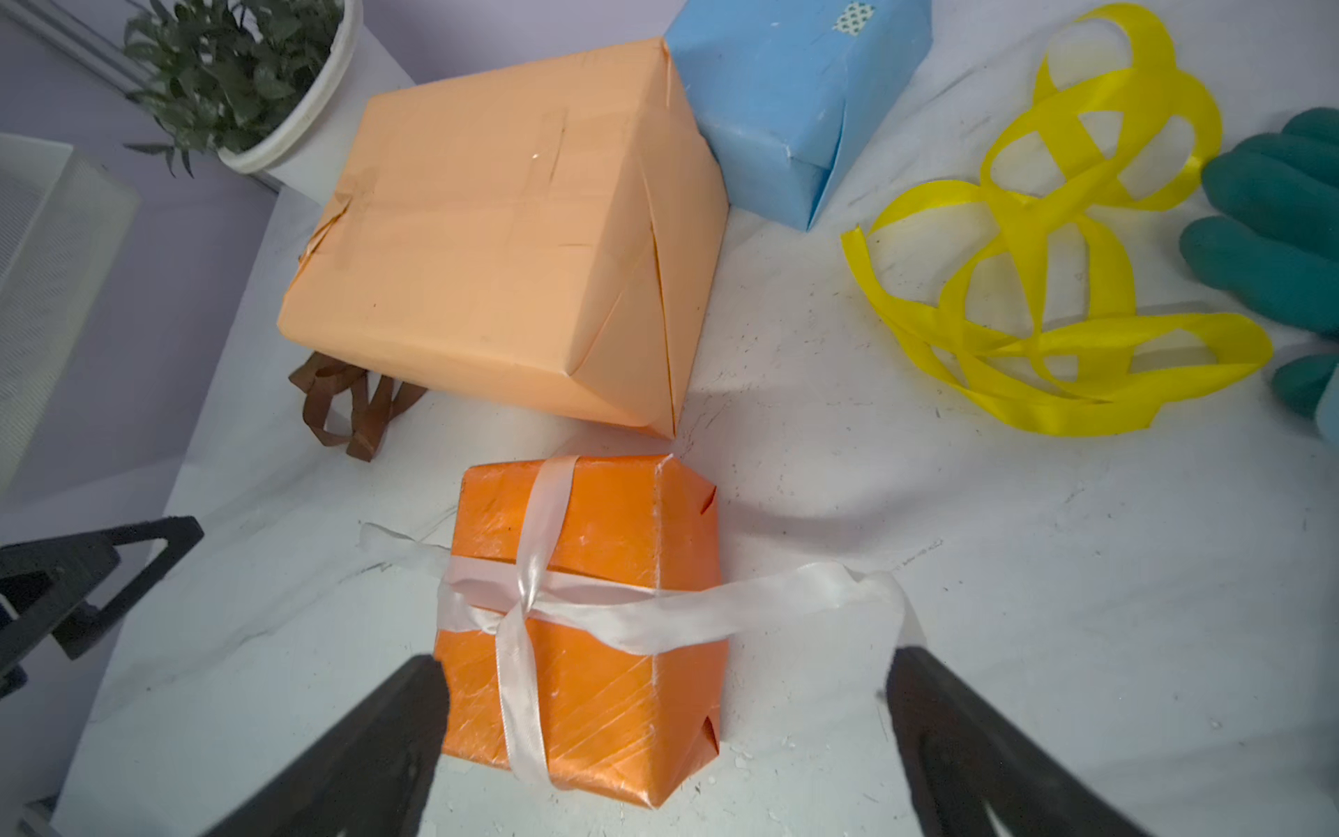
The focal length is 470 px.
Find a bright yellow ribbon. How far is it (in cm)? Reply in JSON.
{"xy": [1113, 399], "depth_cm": 21.1}
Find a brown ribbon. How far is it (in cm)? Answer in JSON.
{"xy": [323, 376], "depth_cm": 44.8}
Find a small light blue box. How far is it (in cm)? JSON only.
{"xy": [792, 71], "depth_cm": 25.8}
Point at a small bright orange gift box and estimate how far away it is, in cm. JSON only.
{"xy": [630, 713], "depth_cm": 19.3}
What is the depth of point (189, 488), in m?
0.529
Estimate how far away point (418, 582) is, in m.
0.362
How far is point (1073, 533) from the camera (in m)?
0.219
